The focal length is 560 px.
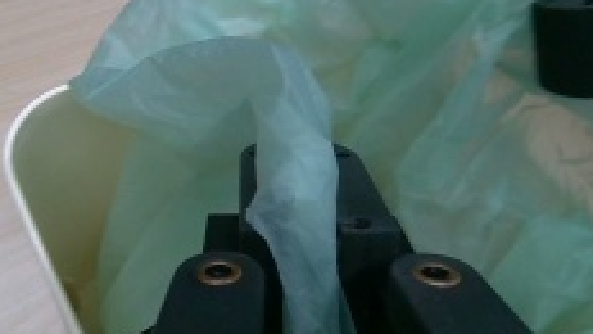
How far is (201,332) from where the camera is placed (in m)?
0.062

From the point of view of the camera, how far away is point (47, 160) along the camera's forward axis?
17.8 cm

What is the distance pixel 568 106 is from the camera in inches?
5.96

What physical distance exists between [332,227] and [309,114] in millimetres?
26

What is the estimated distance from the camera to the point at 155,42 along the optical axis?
0.541 feet

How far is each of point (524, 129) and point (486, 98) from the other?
0.014 metres

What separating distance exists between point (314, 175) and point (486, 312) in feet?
0.107

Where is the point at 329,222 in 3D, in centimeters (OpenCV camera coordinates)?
(0.5, 0.8, 8.5)

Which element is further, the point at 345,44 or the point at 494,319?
the point at 345,44

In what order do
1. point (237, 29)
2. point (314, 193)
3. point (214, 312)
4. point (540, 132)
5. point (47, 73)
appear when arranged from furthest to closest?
point (47, 73)
point (237, 29)
point (540, 132)
point (314, 193)
point (214, 312)

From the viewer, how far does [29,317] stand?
259 millimetres

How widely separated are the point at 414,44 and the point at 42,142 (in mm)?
118

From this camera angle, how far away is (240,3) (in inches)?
7.00

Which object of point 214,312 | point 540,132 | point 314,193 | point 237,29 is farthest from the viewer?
point 237,29

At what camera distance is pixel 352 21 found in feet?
0.555

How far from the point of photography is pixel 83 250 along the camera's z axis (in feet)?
0.752

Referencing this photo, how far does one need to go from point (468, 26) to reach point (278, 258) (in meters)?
0.094

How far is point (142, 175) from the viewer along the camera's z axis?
176 millimetres

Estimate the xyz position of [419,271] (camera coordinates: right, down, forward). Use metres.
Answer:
(0.016, 0.014, 0.076)

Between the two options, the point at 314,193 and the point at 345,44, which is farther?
the point at 345,44

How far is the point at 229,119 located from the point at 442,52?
0.060 meters

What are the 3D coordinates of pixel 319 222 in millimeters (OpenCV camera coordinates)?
(3, 8, 84)
